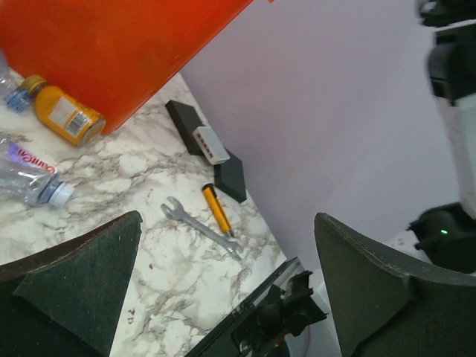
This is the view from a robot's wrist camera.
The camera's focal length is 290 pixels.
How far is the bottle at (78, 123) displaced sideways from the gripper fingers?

24 cm left

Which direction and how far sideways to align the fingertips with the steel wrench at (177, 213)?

12 cm left

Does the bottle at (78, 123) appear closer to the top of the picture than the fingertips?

yes

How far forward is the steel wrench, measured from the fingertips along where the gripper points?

24 cm

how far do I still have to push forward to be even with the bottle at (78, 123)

27 cm

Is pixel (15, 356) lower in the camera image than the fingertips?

yes

